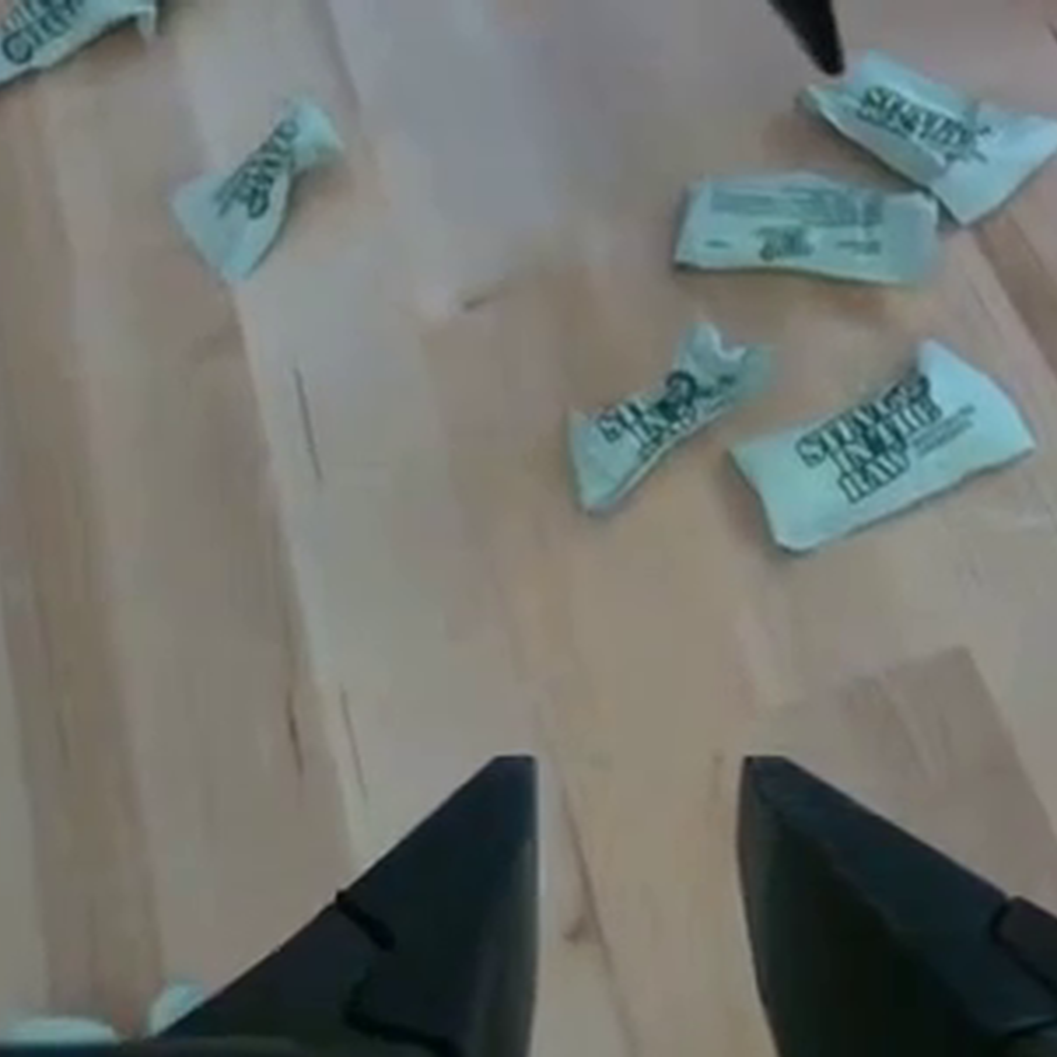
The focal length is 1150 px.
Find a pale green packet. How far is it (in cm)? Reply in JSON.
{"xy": [845, 470], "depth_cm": 24.7}
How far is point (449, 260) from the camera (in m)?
0.29
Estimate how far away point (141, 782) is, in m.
0.25
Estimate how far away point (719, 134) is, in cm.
29.3
